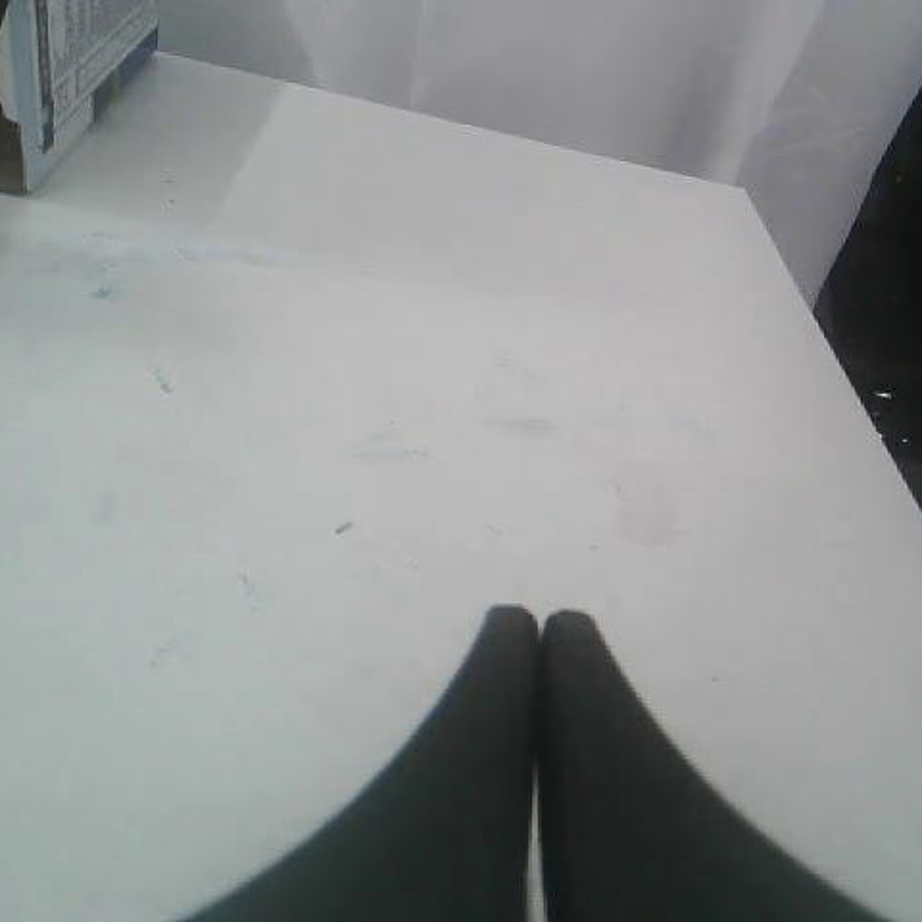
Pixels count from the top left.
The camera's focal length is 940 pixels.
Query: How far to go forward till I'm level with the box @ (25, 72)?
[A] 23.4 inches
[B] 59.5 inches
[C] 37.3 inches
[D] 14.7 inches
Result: [D]
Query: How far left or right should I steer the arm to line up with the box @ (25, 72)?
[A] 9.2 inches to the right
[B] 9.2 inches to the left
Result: [B]
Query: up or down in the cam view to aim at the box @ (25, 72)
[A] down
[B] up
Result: [B]
